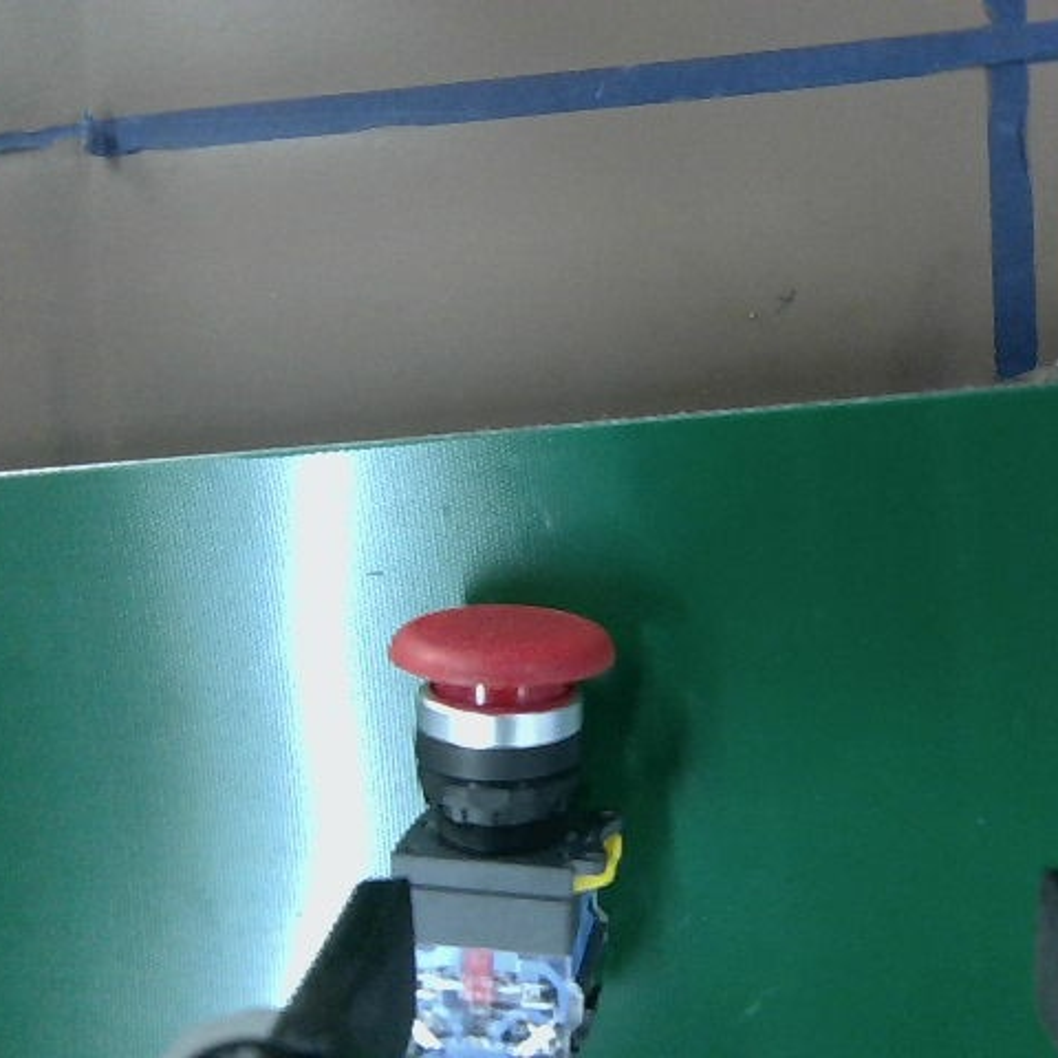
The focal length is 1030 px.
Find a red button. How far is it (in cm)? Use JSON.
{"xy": [490, 644], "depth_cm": 18.0}
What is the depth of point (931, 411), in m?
0.188
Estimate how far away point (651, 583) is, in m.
0.197
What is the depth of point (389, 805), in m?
0.206
